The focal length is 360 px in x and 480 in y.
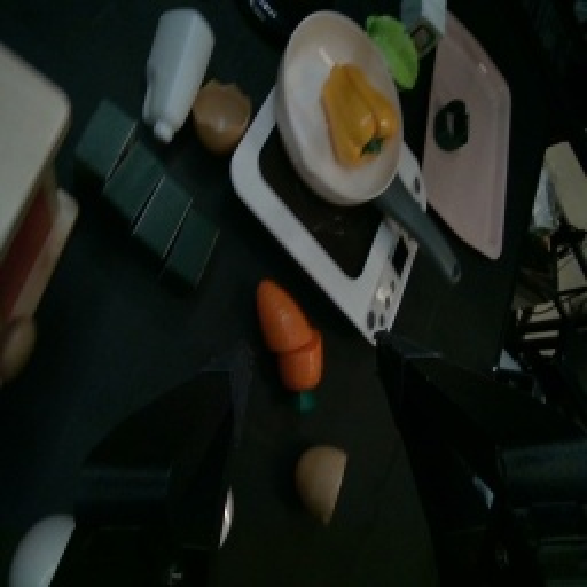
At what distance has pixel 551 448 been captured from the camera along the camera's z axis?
70 mm

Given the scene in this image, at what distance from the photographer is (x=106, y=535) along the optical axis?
0.231ft

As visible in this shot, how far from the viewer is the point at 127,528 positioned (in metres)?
0.070
